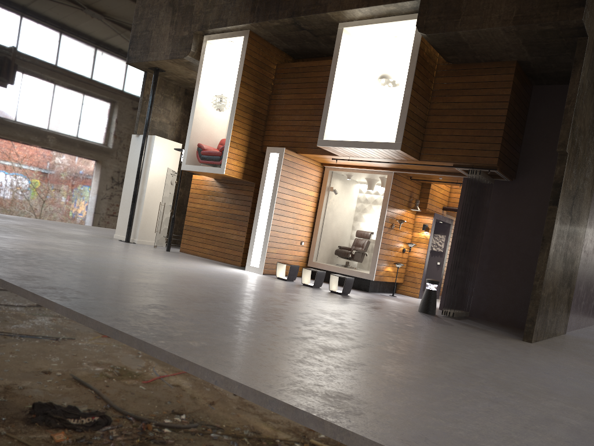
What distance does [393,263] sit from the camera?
12.9 m

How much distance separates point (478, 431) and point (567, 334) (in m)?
9.18

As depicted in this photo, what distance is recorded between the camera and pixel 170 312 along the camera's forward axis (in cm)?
566

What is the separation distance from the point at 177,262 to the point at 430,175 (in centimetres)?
630

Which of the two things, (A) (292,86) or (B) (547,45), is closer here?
(B) (547,45)

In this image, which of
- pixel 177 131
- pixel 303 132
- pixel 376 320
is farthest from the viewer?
pixel 177 131

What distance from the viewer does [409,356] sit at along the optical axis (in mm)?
5577

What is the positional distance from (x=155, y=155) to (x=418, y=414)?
518 inches

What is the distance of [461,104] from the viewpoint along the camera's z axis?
10.3 meters

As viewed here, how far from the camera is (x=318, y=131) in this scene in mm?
12338

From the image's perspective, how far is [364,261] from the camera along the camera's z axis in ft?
48.0

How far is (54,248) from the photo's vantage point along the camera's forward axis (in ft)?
32.6

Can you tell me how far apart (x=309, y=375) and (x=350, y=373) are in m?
0.47

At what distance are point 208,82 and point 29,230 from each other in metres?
5.94

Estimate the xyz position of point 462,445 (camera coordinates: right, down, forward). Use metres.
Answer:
(1.01, 1.20, 3.13)

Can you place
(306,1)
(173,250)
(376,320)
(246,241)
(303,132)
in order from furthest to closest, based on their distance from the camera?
(173,250) > (246,241) > (303,132) > (306,1) > (376,320)

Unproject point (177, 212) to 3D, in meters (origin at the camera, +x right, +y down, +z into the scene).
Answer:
(-3.95, -1.19, 17.02)

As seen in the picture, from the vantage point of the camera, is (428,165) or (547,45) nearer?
(547,45)

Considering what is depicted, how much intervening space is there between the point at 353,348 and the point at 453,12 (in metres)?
6.69

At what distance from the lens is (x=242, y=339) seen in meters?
4.96

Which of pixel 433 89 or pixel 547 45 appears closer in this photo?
pixel 547 45

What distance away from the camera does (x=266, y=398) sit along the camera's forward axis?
11.3ft

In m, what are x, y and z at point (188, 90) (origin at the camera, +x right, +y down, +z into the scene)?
(-3.51, -5.09, 16.57)
